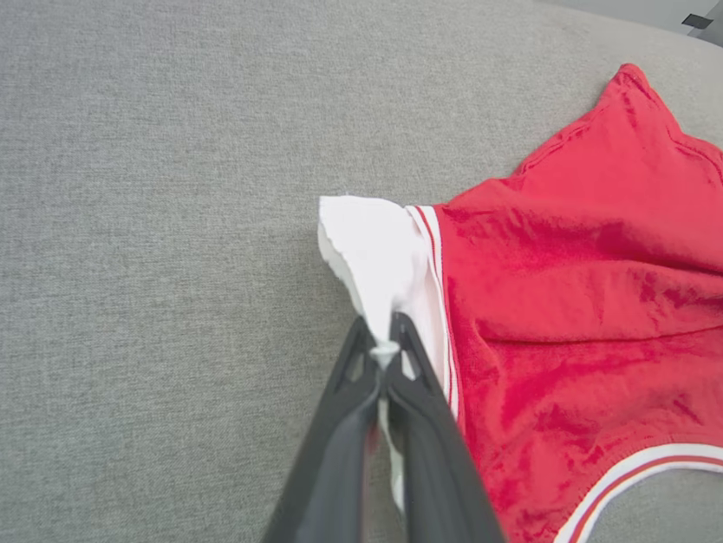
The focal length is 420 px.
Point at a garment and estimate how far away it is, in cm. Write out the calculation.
Position in the image: (630, 326)
Edges: (533, 153), (720, 472)
Apparent size = √((720 − 533)² + (472 − 153)²) = 370 px
True size ≈ 22.6 cm
Depth = focal length × true size ÷ apparent size = 420 × 22.6 ÷ 370 = 25.7 cm
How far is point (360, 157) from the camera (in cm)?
24.6
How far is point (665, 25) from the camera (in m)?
0.725
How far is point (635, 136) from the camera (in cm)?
32.7
